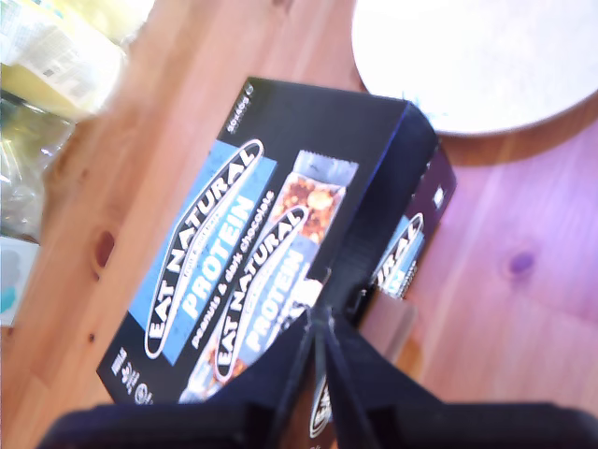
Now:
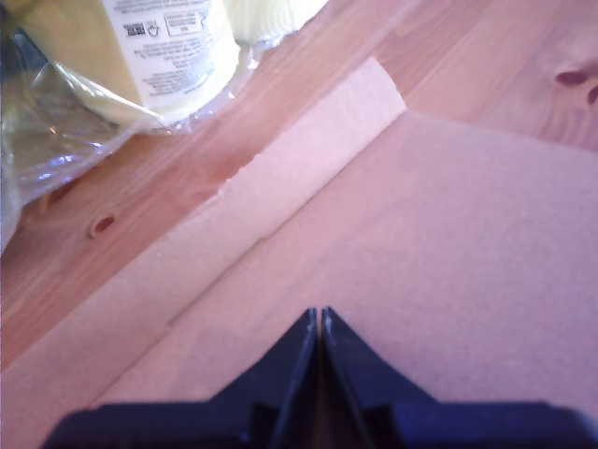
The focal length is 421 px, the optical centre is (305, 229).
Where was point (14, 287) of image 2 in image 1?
[57, 217]
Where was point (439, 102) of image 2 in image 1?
[217, 45]
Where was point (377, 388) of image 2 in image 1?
on the gripper
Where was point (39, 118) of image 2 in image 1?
[30, 133]
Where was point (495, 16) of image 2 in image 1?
out of view
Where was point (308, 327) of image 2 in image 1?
on the gripper
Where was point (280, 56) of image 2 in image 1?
[141, 43]
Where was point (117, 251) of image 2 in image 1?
[92, 184]
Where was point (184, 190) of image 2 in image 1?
[112, 143]
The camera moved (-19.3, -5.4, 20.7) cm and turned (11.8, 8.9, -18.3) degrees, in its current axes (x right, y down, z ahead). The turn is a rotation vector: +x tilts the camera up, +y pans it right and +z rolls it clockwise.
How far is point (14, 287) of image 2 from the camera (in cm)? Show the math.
Match in image 1: (57, 217)
Lens distortion: small
Without the rotation = (57, 217) rotated by (-11.8, -8.9, 18.3) degrees = (-34, 209)
Parallax in y = 209 - 287 = -78 px
Pixels from centre = 209 - 229 = -20 px
Depth = (focal length * move down - pixels from centre * move ahead) / parallax = (421 * (-5.4) - (-20) * 20.7) / (-78) = (-2273.4 - (-414)) / (-78) = -1859.4 / (-78) = 23.8 cm
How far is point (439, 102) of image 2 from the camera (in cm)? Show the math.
Match in image 1: (217, 45)
Lens distortion: small
Without the rotation = (217, 45) rotated by (-11.8, -8.9, 18.3) degrees = (204, 108)
Parallax in x = 204 - 439 = -235 px
Pixels from centre = 204 - 305 = -101 px
Depth = (focal length * move right - pixels from centre * move ahead) / parallax = (421 * (-19.3) - (-101) * 20.7) / (-235) = (-8125.3 - (-2090.7)) / (-235) = -6034.6 / (-235) = 25.7 cm
